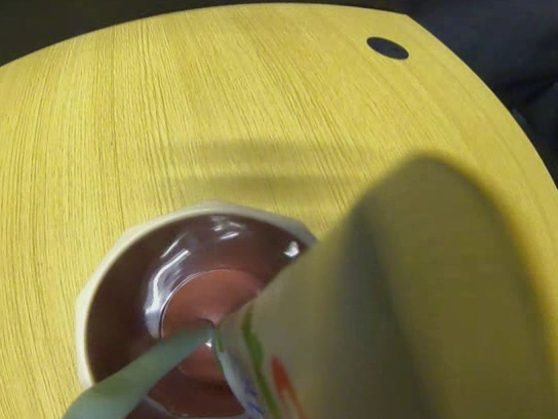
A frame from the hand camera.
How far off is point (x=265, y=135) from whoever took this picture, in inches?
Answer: 10.9
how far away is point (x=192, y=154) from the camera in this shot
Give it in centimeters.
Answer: 25.9
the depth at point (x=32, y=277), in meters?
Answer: 0.200
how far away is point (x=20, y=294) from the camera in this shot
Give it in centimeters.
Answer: 19.3
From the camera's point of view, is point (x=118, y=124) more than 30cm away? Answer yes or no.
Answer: No
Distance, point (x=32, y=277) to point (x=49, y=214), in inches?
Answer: 2.4
